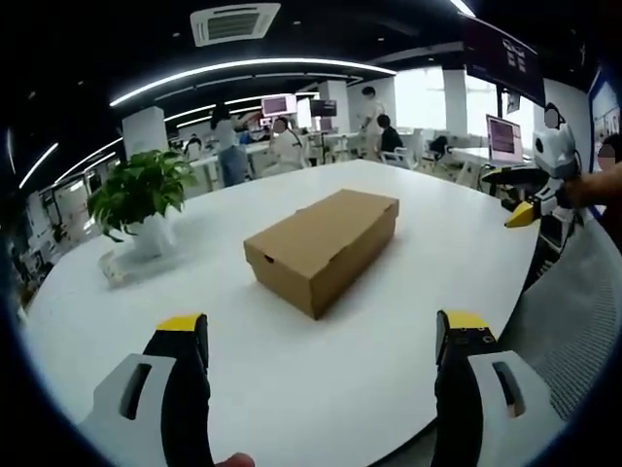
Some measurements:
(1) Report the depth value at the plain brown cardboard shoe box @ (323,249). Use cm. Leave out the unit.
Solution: 29.3
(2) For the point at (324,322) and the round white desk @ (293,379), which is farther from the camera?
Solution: point at (324,322)
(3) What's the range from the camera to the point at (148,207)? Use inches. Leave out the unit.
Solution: 15.8
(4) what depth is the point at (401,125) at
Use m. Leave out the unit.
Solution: 5.069
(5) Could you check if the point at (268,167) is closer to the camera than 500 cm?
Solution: Yep
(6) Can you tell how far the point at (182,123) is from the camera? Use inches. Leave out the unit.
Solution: 194.2
